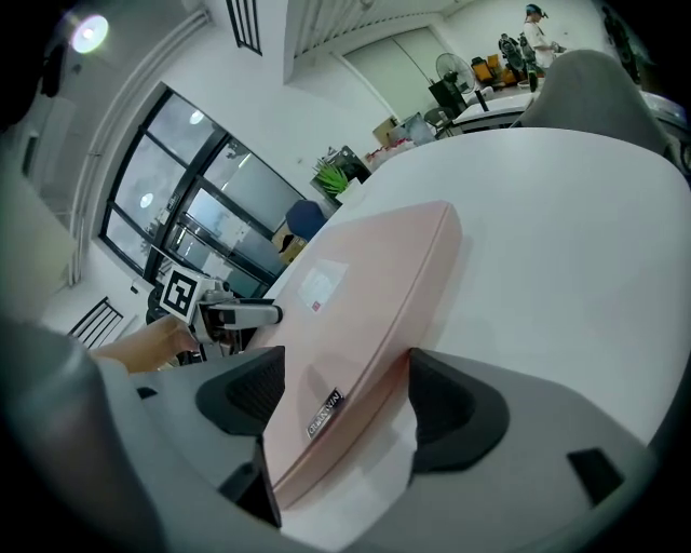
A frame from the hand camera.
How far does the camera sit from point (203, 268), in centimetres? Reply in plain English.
In this image, the depth of point (203, 268) is roughly 268.8 cm.

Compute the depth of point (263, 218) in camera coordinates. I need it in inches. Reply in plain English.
From where the picture was taken, point (263, 218) is about 110.0 in away.

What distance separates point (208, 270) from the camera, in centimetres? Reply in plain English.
The distance from the camera to point (208, 270) is 274.2 cm.

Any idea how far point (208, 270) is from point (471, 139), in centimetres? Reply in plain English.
Taking depth into account, point (208, 270) and point (471, 139) are 393.7 cm apart.

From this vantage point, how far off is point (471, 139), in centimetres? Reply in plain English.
Along the camera's viewing axis, point (471, 139) is 18.8 cm out.

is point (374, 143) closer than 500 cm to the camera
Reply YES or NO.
YES

